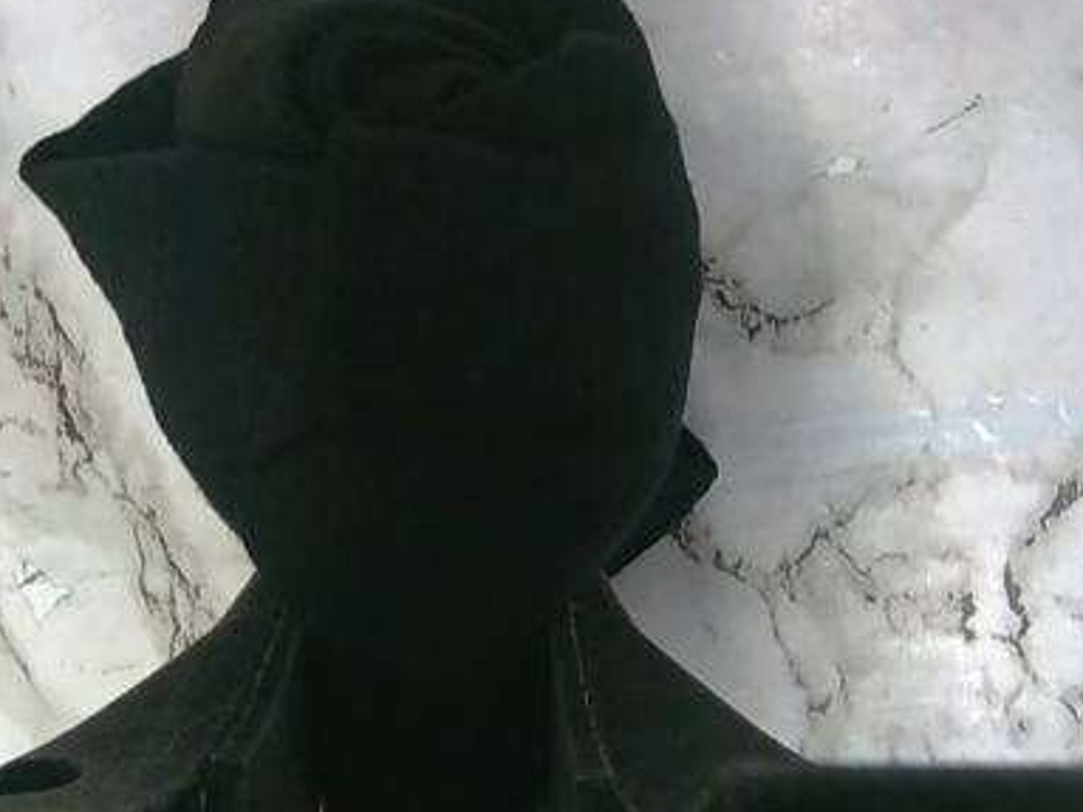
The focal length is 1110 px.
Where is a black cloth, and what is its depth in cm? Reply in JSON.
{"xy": [383, 227], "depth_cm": 9.5}
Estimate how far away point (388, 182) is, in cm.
9.4
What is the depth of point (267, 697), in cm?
9.1
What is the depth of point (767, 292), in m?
0.15
